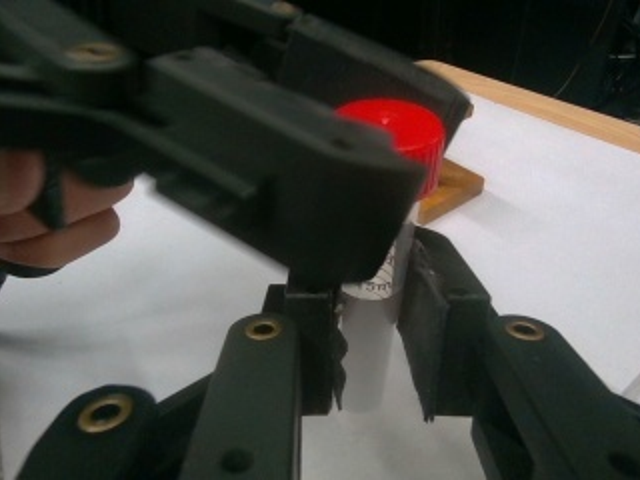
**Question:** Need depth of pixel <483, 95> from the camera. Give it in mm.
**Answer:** 538

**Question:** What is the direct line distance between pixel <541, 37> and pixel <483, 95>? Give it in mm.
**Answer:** 1012

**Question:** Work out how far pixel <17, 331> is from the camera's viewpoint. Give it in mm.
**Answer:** 275

